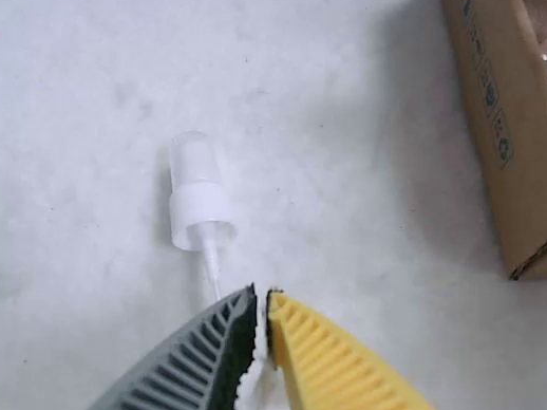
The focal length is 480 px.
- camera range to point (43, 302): 17.1 centimeters.
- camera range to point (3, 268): 17.7 centimeters.
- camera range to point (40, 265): 17.7 centimeters.
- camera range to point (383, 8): 22.1 centimeters.
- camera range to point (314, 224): 17.9 centimeters.
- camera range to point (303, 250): 17.4 centimeters.
